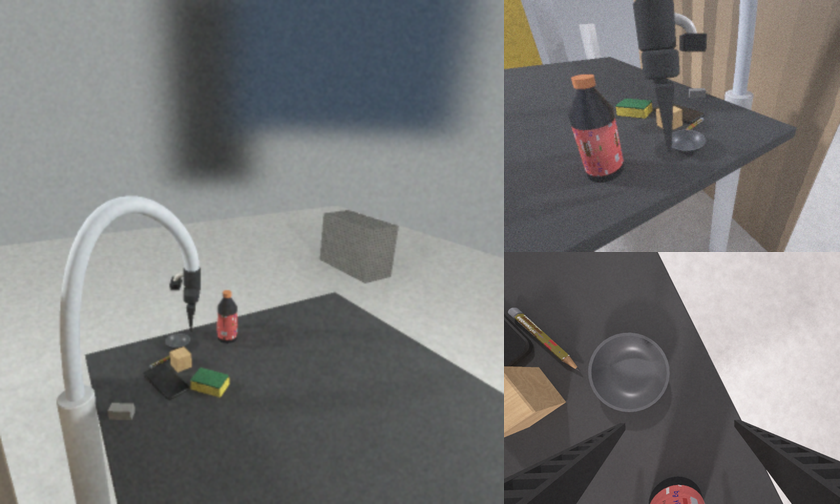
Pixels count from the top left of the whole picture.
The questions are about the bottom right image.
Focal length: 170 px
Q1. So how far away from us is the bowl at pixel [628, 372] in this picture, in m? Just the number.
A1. 0.188

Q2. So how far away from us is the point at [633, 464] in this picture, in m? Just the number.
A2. 0.197

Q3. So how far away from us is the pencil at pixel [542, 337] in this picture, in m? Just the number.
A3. 0.178

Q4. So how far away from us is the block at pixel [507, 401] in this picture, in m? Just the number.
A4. 0.143

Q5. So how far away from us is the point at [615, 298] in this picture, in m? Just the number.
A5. 0.188

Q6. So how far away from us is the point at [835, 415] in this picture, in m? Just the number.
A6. 1.155

